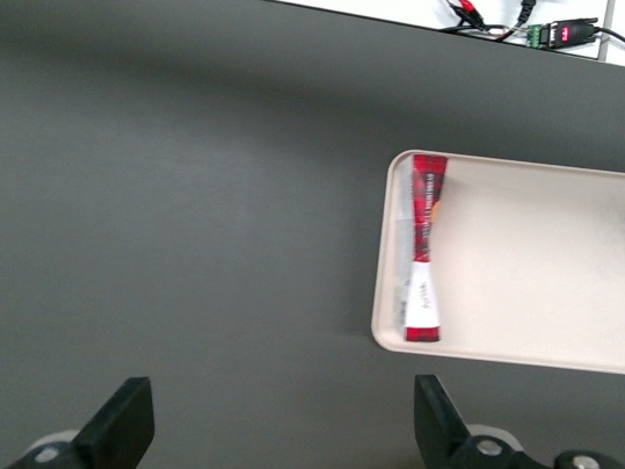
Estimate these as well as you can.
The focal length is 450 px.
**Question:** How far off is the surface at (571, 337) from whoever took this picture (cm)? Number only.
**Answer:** 60.4

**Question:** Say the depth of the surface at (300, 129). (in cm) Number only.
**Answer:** 60.2

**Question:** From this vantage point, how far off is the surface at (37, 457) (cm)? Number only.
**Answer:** 10.1

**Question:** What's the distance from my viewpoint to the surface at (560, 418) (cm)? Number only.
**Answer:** 60.4

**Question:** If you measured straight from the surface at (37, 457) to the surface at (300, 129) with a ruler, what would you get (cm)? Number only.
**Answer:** 53.8

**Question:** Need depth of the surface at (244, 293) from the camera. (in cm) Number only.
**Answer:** 60.2

